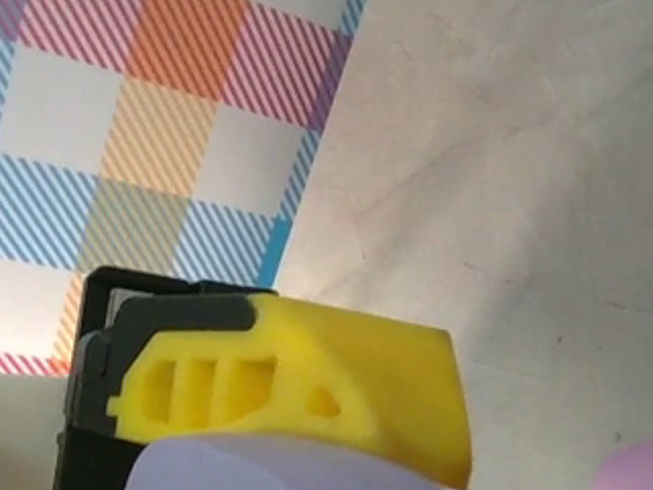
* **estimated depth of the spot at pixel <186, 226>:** 722 mm
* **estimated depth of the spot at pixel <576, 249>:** 428 mm
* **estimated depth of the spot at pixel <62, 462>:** 153 mm
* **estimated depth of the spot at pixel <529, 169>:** 470 mm
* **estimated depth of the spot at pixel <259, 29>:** 700 mm
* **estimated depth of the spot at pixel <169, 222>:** 713 mm
